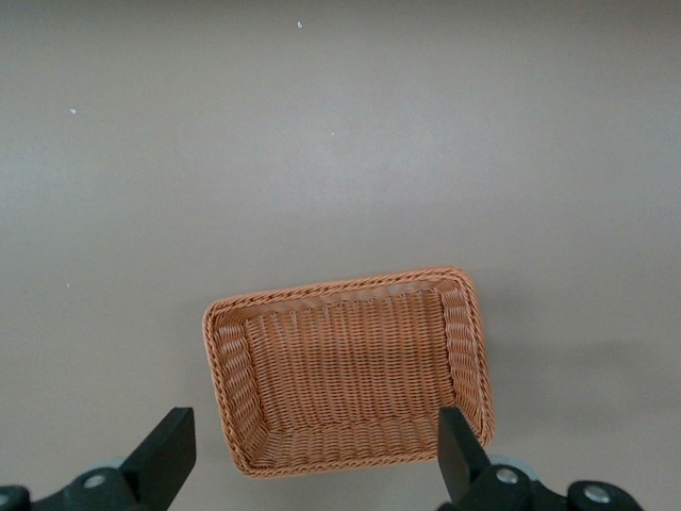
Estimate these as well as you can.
Straight-line range from the fingertips to the brown basket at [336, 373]: 418 mm.
